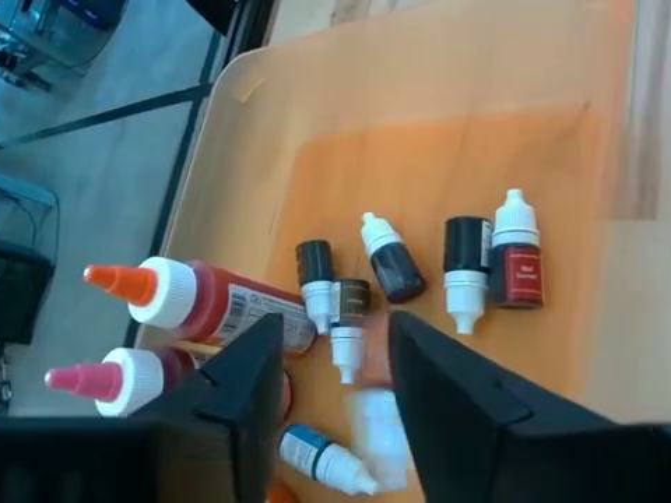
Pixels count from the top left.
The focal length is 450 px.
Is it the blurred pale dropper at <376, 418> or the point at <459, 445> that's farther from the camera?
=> the blurred pale dropper at <376, 418>
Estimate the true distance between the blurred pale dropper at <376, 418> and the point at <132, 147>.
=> about 225.6 centimetres
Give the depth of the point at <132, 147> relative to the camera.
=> about 213.4 centimetres
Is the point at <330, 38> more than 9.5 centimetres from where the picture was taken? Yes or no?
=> yes
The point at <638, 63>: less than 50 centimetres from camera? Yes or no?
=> yes
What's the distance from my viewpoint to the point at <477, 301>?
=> about 17.9 centimetres
